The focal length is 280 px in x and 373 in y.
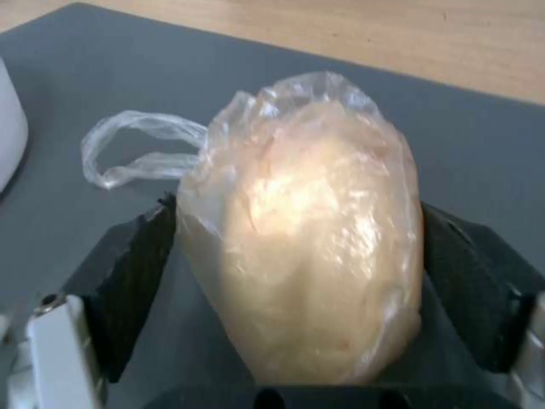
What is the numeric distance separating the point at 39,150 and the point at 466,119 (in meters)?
0.270

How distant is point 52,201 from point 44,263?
0.112 ft

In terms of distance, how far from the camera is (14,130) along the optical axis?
0.172 meters

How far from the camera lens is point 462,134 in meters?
0.158

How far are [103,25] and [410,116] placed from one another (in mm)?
313

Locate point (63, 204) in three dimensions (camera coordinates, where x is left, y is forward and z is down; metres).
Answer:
(0.112, 0.148, 0.000)

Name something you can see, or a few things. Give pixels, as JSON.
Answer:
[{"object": "clear-wrapped beige bun", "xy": [307, 238]}]

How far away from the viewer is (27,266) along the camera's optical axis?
0.127 metres

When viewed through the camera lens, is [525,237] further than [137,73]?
No

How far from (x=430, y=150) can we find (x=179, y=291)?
14.3 centimetres

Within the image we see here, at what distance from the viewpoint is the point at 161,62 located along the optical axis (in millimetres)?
234

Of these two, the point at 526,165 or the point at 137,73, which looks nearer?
the point at 526,165

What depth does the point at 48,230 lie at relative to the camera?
0.138 meters

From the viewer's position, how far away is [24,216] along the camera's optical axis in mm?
145

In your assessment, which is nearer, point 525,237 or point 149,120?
point 525,237

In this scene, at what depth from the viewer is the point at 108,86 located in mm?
218

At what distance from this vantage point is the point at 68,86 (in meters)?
0.224

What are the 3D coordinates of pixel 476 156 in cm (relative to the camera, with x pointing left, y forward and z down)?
(-11.0, 14.7, -1.9)
